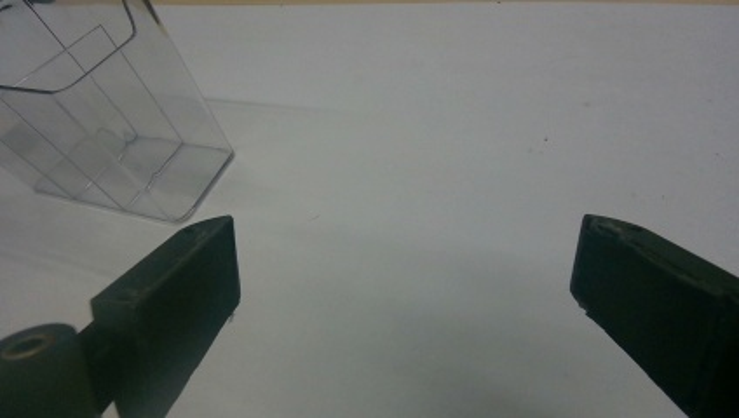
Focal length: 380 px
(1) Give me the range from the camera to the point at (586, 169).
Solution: 19.0 cm
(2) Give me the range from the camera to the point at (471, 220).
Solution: 18.2 cm
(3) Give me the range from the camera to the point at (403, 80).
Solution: 25.9 cm
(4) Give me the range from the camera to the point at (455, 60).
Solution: 26.5 cm
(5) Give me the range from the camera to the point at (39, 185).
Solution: 23.0 cm
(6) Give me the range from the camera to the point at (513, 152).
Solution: 20.5 cm
